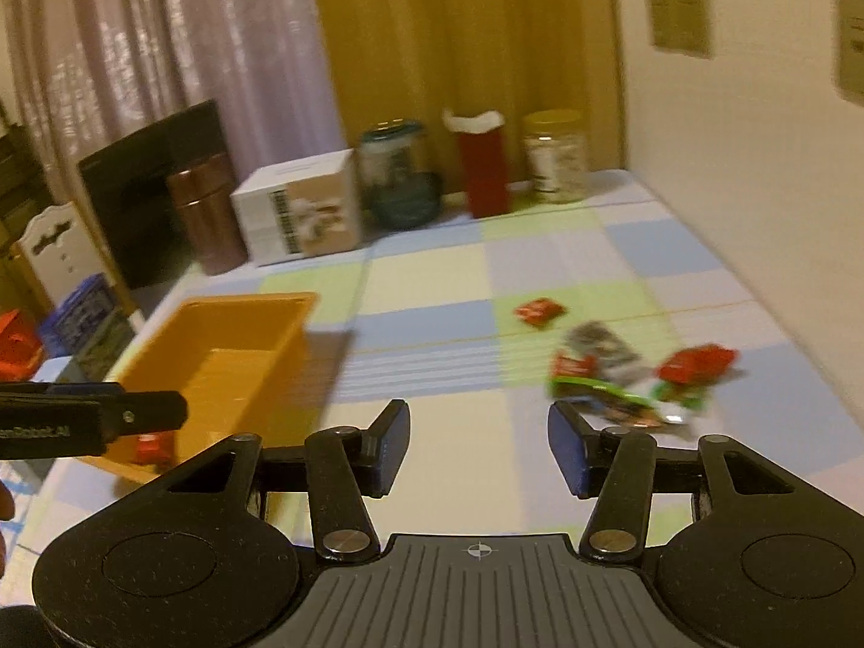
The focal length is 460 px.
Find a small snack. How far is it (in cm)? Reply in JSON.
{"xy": [535, 312], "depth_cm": 46.6}
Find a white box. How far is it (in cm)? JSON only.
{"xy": [299, 209], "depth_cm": 65.1}
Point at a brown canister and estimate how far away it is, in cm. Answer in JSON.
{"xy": [201, 189], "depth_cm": 63.7}
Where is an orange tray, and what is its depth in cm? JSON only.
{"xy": [232, 354], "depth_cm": 50.5}
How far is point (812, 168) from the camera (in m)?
0.31
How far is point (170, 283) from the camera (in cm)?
95.3
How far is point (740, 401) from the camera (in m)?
0.34
